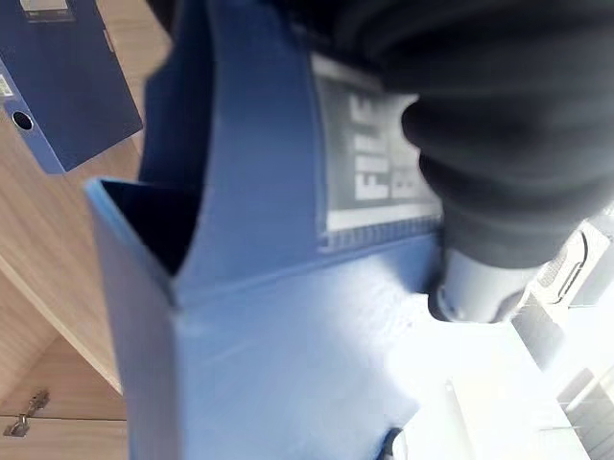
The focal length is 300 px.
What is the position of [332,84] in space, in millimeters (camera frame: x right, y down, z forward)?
(4, -34, 63)

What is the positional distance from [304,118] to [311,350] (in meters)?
0.07

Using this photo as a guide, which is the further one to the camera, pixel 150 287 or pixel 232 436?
pixel 232 436

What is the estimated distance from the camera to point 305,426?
122 mm

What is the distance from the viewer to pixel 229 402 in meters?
0.09

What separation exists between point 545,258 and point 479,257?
1.5 cm

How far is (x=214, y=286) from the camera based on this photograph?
65mm

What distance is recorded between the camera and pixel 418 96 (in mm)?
62

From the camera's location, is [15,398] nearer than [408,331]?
No

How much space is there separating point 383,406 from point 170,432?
10.0 cm

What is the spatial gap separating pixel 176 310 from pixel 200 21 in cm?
5.3

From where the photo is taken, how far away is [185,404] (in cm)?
7.8

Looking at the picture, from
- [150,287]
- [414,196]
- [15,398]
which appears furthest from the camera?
[15,398]

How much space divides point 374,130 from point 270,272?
43mm

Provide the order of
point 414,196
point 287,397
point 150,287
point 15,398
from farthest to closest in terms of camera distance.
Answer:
point 15,398 → point 287,397 → point 414,196 → point 150,287

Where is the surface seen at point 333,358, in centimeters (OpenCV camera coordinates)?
(0.7, 3.9, 10.6)

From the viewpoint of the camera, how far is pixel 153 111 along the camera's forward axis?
69 mm

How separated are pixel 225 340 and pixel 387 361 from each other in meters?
0.07

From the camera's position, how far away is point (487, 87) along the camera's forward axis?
2.04 inches

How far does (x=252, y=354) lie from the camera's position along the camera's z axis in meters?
0.09

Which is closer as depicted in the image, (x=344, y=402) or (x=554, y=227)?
(x=554, y=227)

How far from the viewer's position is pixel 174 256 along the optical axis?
6.7 cm

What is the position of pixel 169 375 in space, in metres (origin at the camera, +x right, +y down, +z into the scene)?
(-0.035, 0.031, 0.074)
